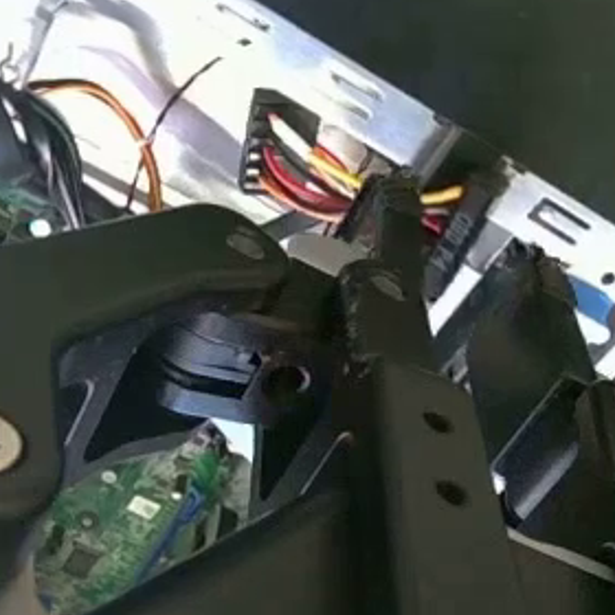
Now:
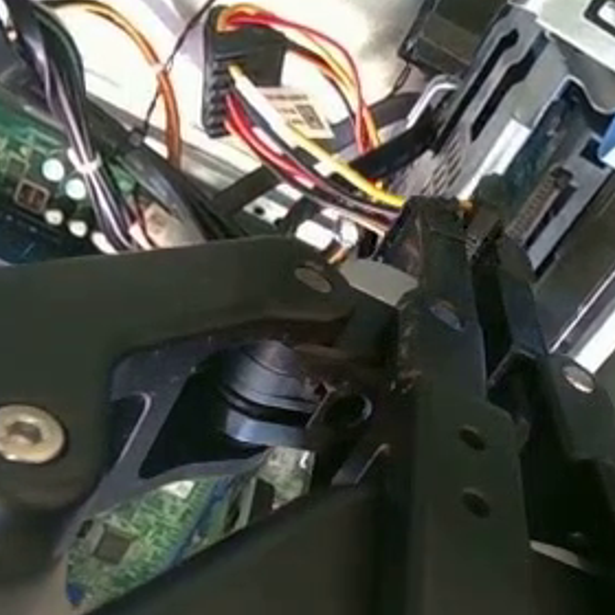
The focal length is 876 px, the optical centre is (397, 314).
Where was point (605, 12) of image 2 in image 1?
[544, 214]
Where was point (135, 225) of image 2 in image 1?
hidden
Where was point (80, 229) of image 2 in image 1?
hidden
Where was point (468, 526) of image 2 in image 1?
on the gripper
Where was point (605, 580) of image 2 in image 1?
on the gripper
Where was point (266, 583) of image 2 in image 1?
on the gripper
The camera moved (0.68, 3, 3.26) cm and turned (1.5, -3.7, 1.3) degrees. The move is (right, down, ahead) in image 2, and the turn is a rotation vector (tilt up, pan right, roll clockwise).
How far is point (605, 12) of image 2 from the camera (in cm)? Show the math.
Same point in image 1: (544, 214)
Lens distortion: small
Without the rotation = (544, 214) rotated by (-1.5, 3.7, -1.3) degrees = (600, 232)
Shift in y = 232 - 12 = 220 px
Pixels from centre = 232 - 314 = -82 px
Depth = (focal length · move down - pixels from centre · move ahead) / shift = (876 · 3 - (-82) · 3.26) / 220 = (2628 - (-267.32)) / 220 = 2895.32 / 220 = 13.2 cm
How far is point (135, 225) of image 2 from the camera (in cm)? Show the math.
Same point in image 1: hidden, so can't triangulate
Depth by eye ≈ 26.8 cm
